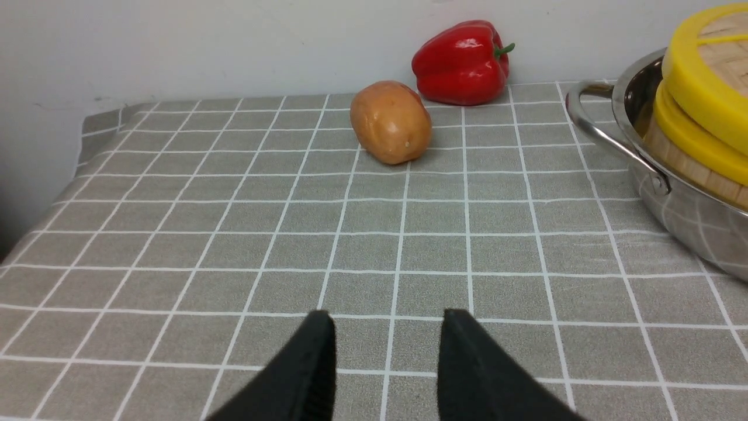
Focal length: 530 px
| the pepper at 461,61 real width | 3.5 inches |
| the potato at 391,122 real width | 2.3 inches |
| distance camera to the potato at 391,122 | 16.2 inches |
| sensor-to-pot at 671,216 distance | 12.8 inches |
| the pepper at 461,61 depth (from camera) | 19.0 inches |
